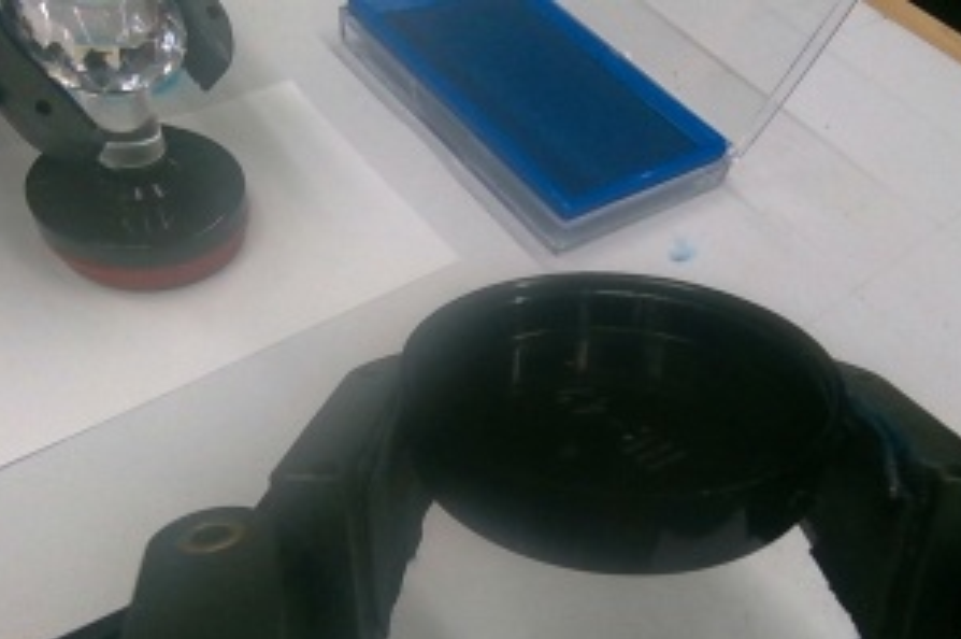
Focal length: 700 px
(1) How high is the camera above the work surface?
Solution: The camera is at 15.6 cm.
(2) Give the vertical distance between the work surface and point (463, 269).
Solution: It's 0.0 cm up.
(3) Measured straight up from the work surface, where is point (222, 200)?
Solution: Its height is 1.7 cm.
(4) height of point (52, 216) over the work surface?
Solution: Its height is 1.9 cm.
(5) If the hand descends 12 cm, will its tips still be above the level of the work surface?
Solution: nope
